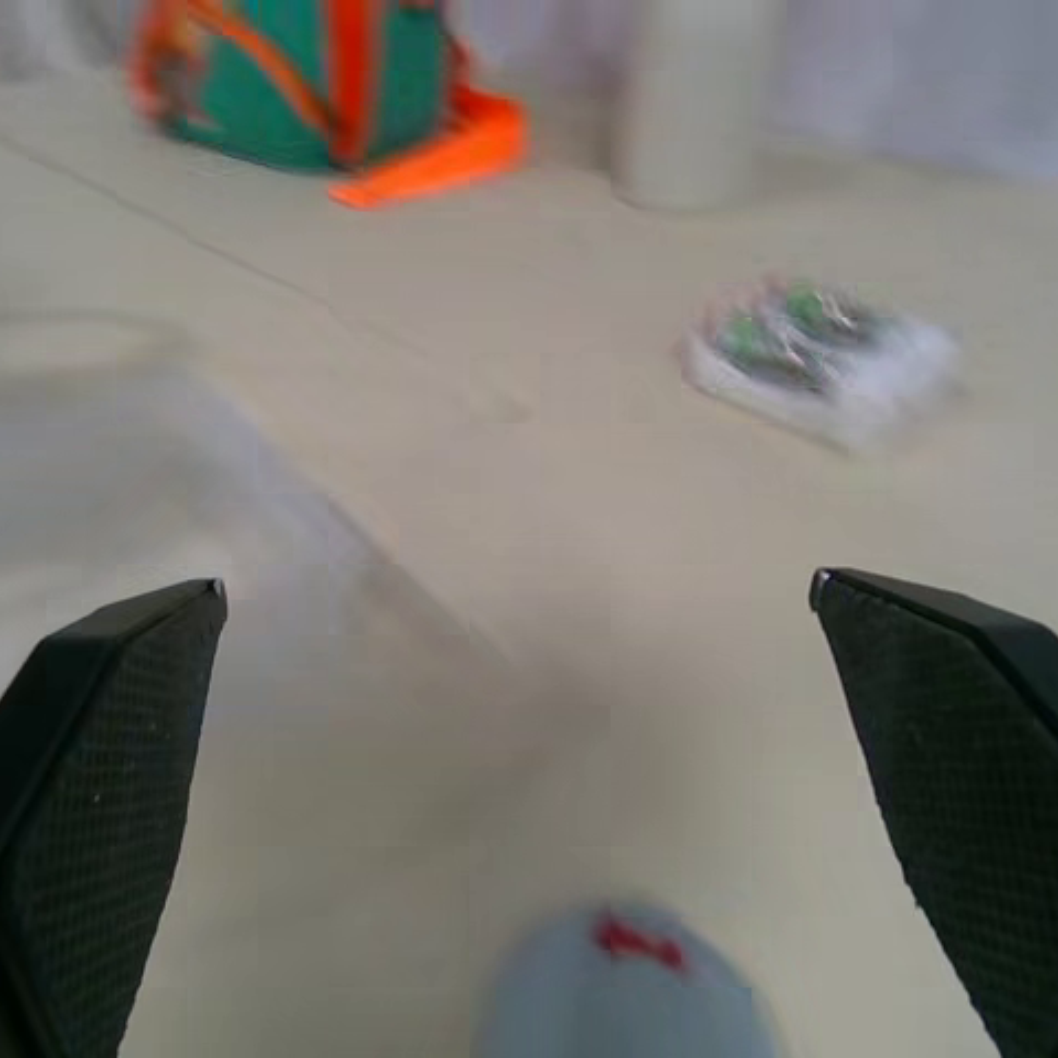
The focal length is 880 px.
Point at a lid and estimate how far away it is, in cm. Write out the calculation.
Location: (624, 1003)
Edge pixels: (494, 979), (746, 979)
Apparent size = 746 - 494 = 252 px
Real size ≈ 4.6 cm
Depth = focal length · real size / apparent size = 880 · 4.6 / 252 = 16.1 cm
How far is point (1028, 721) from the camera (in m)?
0.07
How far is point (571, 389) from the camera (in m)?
0.35
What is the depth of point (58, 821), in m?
0.06
